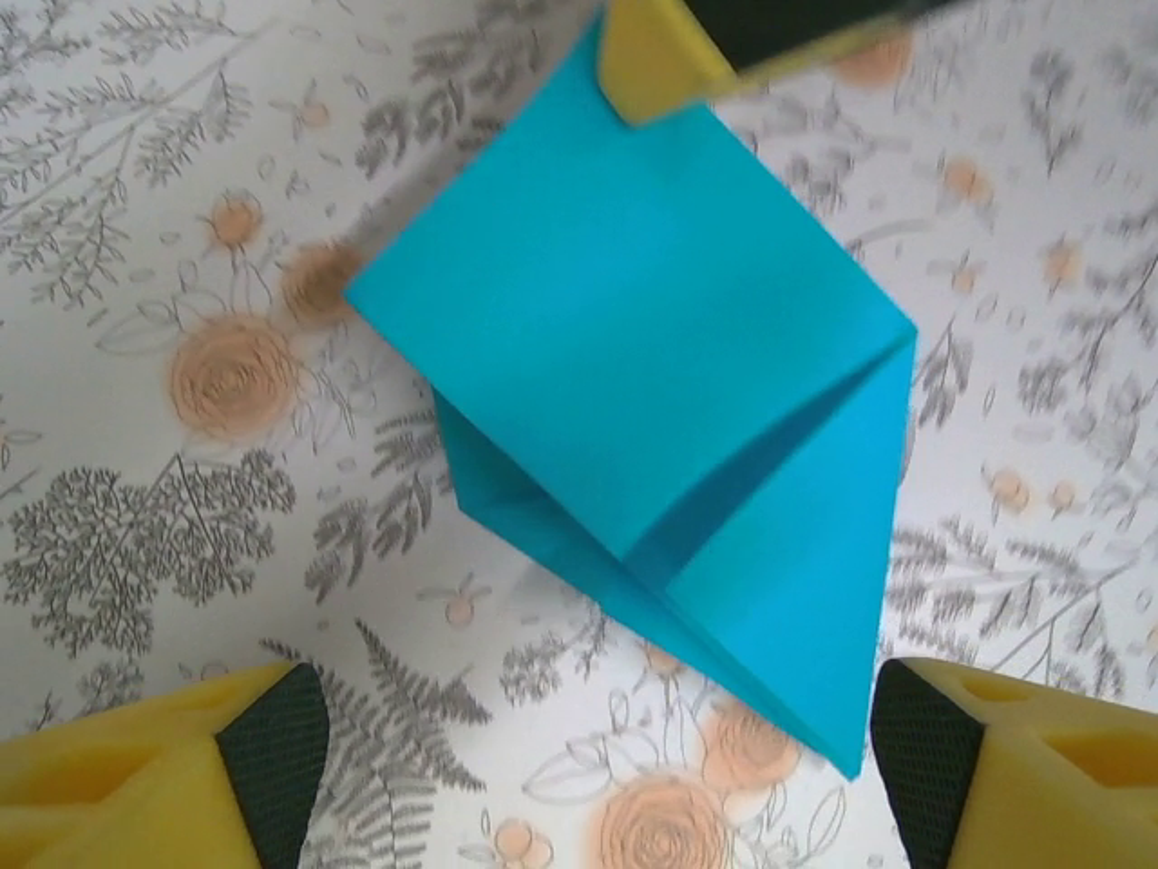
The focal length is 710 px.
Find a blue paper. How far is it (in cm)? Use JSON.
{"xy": [670, 372], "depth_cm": 17.3}
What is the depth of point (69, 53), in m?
0.245
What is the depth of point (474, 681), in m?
0.211
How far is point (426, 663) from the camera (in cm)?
21.1
